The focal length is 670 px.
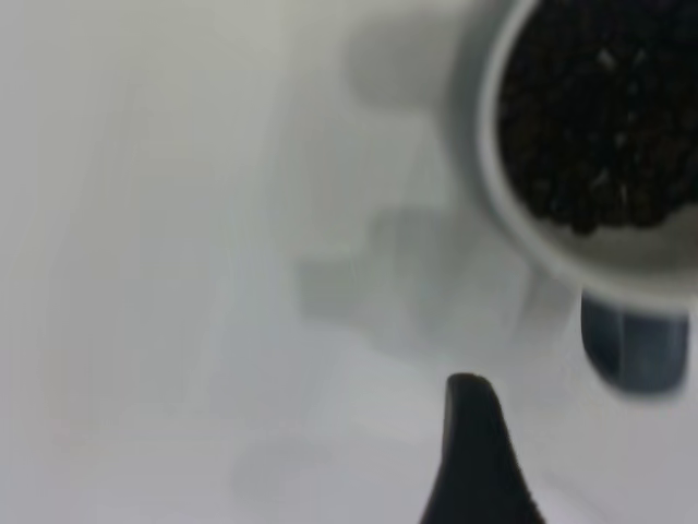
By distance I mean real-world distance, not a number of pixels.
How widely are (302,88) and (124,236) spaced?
96 millimetres

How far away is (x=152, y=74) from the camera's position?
256mm

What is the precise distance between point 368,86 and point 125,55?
0.306ft

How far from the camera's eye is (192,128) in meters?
0.26

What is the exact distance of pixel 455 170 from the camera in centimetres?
24.9

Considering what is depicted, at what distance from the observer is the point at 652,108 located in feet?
0.75

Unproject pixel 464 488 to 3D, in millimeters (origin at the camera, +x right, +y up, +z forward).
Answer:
(14, -29, 89)

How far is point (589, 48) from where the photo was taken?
0.746 feet

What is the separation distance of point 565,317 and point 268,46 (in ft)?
0.50

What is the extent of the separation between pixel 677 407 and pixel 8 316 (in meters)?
0.28

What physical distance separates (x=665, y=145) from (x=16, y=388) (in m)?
0.28

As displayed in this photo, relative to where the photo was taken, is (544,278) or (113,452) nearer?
(544,278)

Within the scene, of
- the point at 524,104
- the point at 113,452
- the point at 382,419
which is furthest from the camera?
the point at 113,452

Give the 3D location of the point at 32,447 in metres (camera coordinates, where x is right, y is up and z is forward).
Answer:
(-0.150, -0.082, 0.312)

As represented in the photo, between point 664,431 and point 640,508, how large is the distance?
36 mm

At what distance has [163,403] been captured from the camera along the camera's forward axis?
295 mm

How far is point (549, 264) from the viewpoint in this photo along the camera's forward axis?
0.25 m

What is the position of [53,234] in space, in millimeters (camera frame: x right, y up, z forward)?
(-126, 15, 280)

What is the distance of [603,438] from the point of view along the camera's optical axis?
27.2 cm

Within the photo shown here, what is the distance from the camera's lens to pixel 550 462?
0.912 feet

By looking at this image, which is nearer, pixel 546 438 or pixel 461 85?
pixel 461 85

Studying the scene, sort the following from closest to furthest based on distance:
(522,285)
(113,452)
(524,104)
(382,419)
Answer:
(524,104), (522,285), (382,419), (113,452)

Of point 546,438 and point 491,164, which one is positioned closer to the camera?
point 491,164
